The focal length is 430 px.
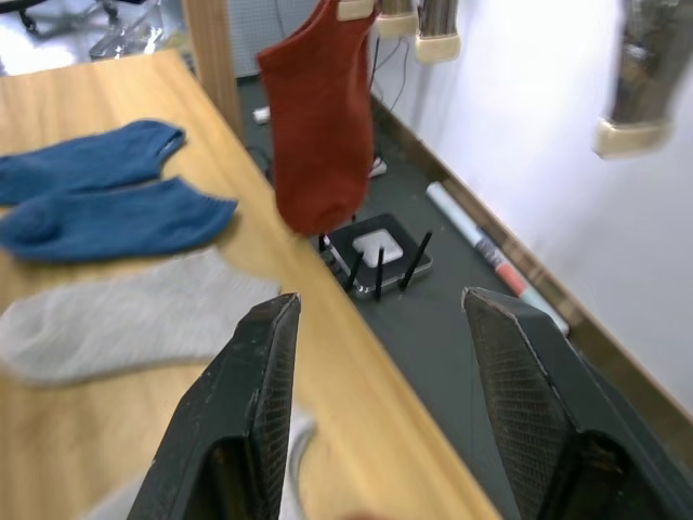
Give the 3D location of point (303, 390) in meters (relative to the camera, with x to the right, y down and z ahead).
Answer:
(-0.027, 0.081, 0.258)

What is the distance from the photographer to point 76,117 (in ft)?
1.48

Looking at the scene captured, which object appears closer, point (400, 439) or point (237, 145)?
point (400, 439)

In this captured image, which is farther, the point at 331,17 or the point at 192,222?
the point at 192,222

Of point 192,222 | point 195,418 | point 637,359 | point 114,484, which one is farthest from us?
point 637,359

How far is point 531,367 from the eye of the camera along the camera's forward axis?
0.07 m

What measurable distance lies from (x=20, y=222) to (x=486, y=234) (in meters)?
1.07

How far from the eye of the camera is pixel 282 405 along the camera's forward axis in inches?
3.05

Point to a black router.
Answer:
(375, 254)

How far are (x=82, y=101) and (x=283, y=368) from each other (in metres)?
0.53

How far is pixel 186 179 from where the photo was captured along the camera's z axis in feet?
1.27

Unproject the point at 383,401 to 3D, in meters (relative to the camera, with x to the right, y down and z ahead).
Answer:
(0.022, 0.087, 0.257)

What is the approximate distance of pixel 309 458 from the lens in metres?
0.23

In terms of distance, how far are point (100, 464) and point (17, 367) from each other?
0.08 meters

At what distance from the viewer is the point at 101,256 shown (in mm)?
312

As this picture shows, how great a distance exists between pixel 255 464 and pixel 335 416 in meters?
0.20

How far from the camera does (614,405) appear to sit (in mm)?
61

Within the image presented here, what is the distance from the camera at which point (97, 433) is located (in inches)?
9.19
